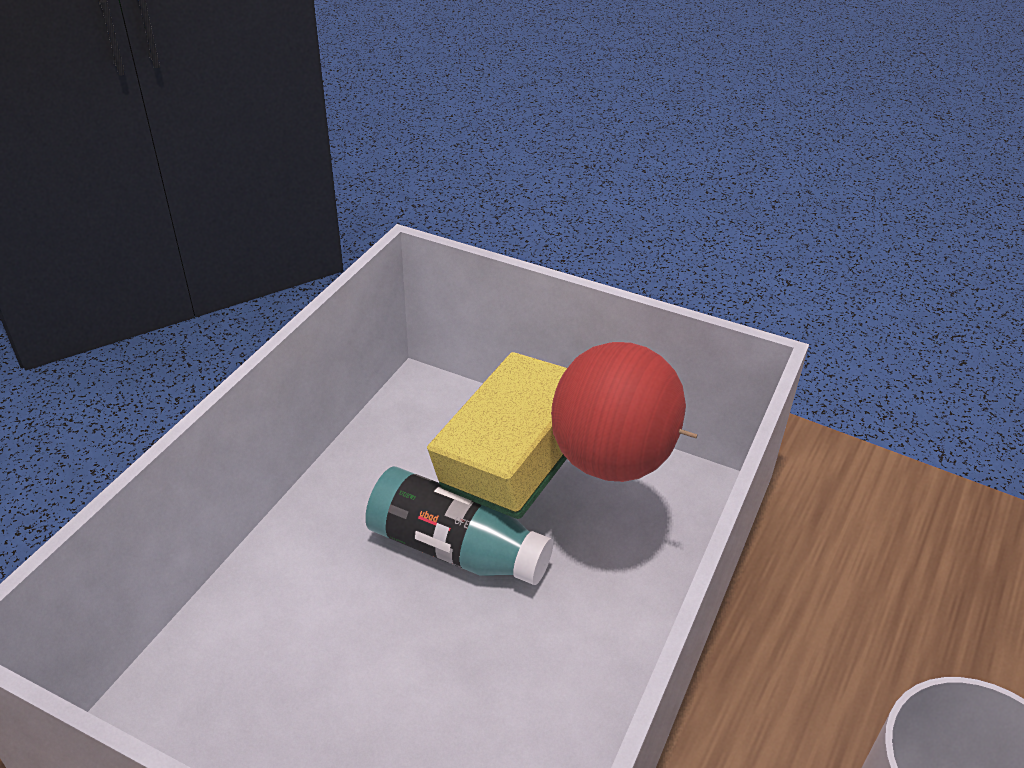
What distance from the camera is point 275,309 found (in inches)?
82.48

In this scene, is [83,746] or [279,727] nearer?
[83,746]

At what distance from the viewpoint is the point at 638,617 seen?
0.596m

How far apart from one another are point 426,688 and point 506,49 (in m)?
2.900

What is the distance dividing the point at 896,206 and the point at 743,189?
0.382m

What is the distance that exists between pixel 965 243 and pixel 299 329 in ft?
7.032

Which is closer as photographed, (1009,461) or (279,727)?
(279,727)

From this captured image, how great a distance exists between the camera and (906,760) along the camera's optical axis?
1.704ft

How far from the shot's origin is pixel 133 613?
552 millimetres

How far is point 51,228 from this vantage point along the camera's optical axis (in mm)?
1788

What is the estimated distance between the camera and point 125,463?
5.721ft

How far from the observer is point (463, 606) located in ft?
1.967

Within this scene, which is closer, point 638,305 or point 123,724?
point 123,724

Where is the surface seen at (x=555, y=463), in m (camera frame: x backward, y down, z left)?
(-0.602, 0.049, -0.027)

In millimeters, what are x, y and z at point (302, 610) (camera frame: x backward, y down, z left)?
(-595, 138, 127)

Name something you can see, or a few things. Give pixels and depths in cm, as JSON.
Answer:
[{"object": "bottle", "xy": [454, 528], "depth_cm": 59.5}]

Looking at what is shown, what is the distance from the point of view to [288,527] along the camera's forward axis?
0.644m

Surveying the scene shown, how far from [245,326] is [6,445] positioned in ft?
1.666
